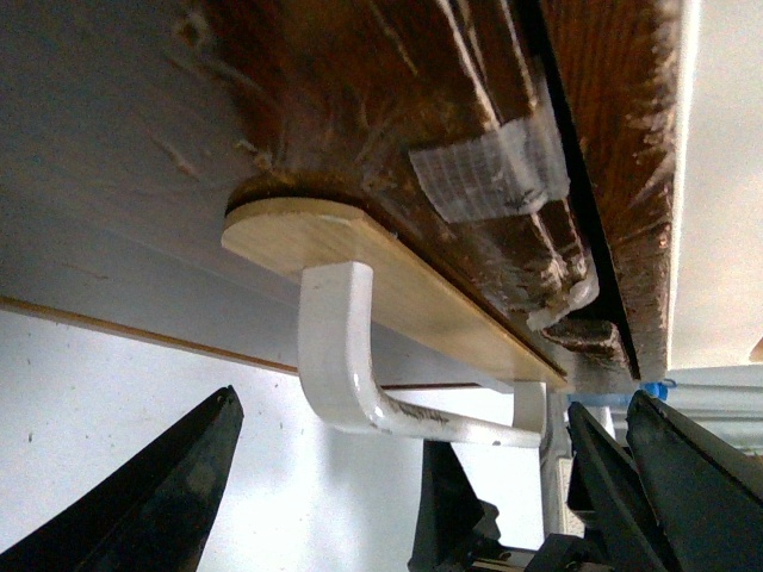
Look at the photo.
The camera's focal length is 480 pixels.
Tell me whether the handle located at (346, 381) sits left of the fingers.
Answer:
yes
